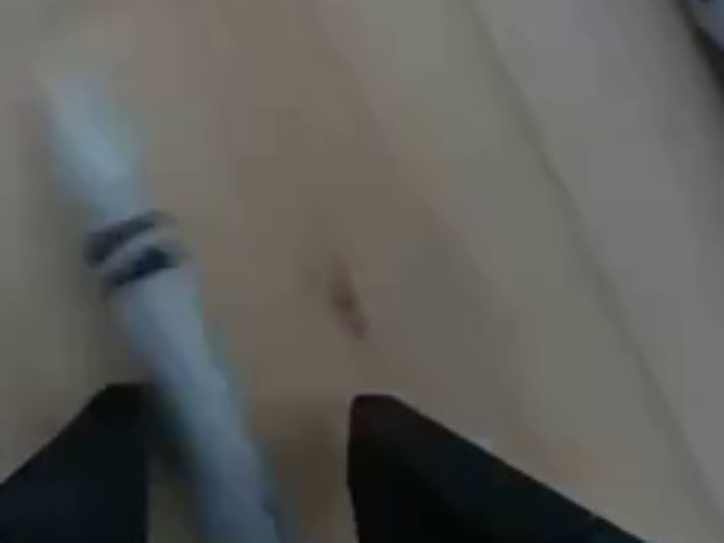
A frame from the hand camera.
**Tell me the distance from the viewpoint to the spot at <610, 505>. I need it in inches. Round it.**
Roughly 5in.

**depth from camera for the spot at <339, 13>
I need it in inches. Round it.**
It's about 5in away.

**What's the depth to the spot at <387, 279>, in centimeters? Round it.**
Estimated at 12cm.

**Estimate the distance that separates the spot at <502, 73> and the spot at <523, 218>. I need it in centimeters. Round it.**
approx 2cm

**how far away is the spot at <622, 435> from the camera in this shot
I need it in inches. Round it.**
5in or so.

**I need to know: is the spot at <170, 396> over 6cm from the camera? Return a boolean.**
true

